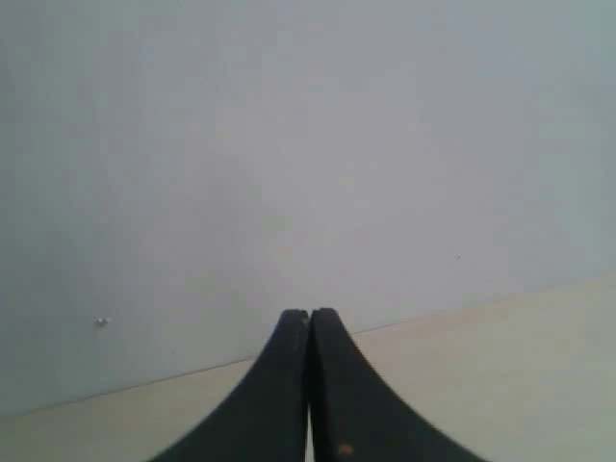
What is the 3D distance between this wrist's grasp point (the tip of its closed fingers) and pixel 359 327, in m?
0.631

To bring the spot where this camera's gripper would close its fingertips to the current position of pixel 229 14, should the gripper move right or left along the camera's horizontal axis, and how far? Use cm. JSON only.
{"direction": "left", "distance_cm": 9.4}

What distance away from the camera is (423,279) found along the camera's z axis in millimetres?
689

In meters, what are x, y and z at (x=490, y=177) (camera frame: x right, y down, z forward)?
(0.241, -0.045, 0.624)

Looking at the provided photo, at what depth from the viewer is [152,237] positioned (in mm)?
703

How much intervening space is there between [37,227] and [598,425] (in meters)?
0.747

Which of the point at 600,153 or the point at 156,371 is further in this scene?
the point at 156,371

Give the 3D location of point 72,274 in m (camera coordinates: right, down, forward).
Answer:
(-0.359, 0.096, 0.736)

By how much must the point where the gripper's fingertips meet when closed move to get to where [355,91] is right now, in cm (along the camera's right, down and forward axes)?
(6.1, -18.5, 47.8)

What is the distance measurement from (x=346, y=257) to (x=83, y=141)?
399mm

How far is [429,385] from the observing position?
0.581 meters

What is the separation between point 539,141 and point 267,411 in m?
0.616

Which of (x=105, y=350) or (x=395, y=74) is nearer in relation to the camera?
(x=395, y=74)

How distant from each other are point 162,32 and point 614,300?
0.672m

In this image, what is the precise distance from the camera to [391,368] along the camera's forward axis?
0.635m

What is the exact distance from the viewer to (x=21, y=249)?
2.386 feet

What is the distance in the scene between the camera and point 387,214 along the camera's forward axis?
0.656m

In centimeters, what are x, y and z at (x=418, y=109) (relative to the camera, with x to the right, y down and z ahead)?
(14.1, -13.0, 59.8)

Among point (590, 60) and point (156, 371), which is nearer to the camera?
point (590, 60)

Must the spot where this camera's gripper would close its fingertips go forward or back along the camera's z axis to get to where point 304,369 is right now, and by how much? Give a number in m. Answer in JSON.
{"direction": "back", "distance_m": 0.028}

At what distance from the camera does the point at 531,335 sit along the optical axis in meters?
0.611

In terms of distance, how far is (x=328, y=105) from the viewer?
608 millimetres

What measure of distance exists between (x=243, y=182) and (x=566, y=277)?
47.3cm

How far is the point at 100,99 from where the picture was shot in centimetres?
63.1

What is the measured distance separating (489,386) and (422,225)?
0.713 ft
